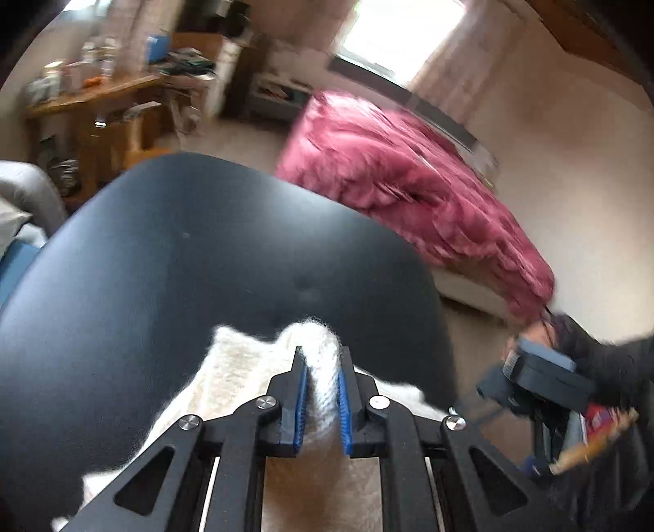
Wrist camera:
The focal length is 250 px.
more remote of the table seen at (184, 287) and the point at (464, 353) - The point at (464, 353).
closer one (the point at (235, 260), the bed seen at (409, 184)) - The point at (235, 260).
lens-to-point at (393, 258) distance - 36.8 centimeters.
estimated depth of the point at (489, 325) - 130.6 centimeters.
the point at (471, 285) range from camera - 102.3 centimeters.
